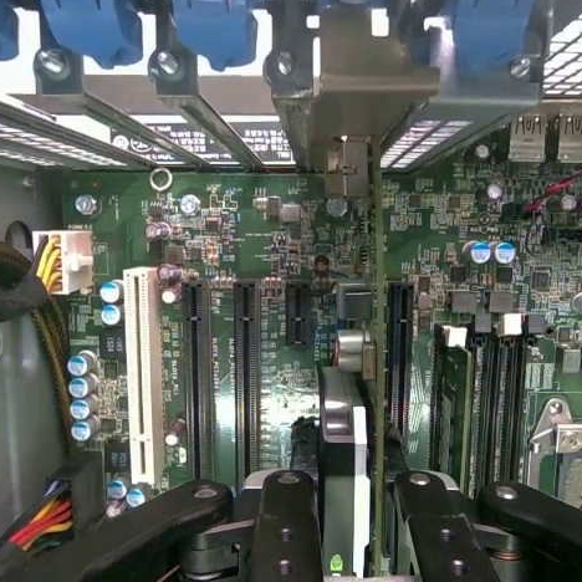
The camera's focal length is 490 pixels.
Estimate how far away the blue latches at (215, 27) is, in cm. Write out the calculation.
Actual span ≈ 1.2 cm
Opposite edges: (175, 27), (256, 27)
Span in pixels = 256 - 175 = 81 px
Distance = focal length · actual span / span in pixels = 490 · 1.2 / 81 = 7.3 cm
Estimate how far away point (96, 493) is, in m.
0.197
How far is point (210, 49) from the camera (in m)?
0.077
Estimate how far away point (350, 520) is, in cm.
12.0
